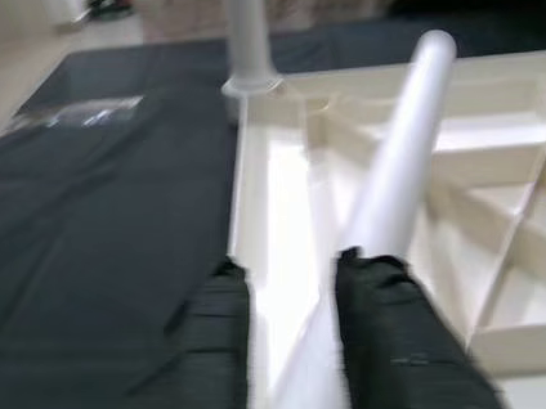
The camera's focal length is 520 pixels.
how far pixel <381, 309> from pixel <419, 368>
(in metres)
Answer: Approximately 0.012 metres.
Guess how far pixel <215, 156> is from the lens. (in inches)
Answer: Roughly 18.2 inches.
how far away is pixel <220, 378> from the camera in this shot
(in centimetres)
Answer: It's about 6.4 centimetres away.
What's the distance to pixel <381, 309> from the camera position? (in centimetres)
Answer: Estimated at 7.7 centimetres.
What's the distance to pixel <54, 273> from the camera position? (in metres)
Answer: Depth: 0.353 metres.
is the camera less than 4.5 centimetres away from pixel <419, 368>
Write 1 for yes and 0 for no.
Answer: 0
